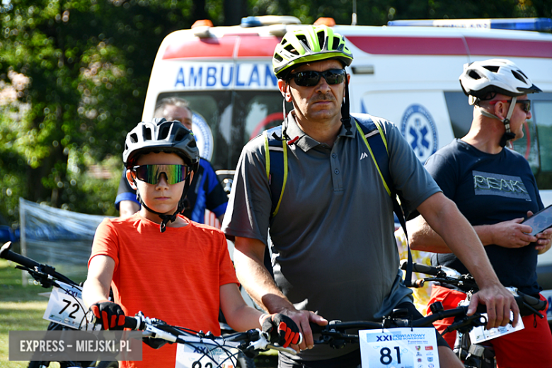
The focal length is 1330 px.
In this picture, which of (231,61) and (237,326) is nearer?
(237,326)

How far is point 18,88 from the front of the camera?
37.7 m

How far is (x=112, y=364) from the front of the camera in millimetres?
7035

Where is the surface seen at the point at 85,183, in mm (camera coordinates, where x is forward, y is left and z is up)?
(47969, 6887, 13)

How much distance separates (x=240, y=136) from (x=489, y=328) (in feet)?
23.1

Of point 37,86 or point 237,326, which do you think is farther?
point 37,86

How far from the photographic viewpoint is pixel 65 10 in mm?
38531

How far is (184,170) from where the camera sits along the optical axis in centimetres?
558

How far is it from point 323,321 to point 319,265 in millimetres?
840

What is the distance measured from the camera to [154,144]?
5.51m

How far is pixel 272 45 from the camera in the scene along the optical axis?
11.8 m

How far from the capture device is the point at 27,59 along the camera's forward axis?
122ft

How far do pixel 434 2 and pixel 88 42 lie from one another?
9.90m

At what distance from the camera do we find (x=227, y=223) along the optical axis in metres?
5.56

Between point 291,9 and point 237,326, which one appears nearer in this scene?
point 237,326

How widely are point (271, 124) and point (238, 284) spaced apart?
6.53 metres

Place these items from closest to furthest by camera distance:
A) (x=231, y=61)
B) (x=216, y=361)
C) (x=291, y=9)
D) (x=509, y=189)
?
1. (x=216, y=361)
2. (x=509, y=189)
3. (x=231, y=61)
4. (x=291, y=9)

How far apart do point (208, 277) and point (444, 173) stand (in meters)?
2.22

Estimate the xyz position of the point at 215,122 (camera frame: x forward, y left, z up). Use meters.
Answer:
(11.97, 0.55, 0.56)

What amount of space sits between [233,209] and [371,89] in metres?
6.35

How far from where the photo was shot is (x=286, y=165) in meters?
5.49

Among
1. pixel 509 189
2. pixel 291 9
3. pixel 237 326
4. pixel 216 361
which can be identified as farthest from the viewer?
pixel 291 9

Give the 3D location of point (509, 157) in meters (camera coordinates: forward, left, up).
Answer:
(7.51, -1.32, 0.15)
